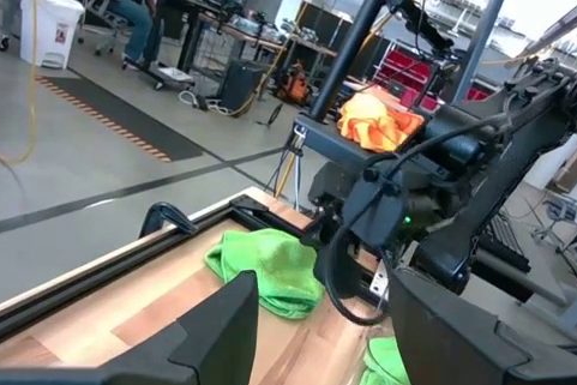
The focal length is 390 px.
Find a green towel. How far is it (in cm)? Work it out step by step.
Location: (264, 251)
Edge pixels: (224, 236), (320, 299)
Size in the image = sqrt((320 - 224)^2 + (299 - 236)^2) = 115 px
Actual size: about 17.3 cm
Depth = focal length * actual size / size in the image = 390 * 17.3 / 115 = 58.7 cm
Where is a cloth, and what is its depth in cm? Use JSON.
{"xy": [373, 125], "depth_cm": 97.4}
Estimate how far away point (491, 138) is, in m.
0.362
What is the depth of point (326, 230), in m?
0.472
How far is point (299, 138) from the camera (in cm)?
106.4
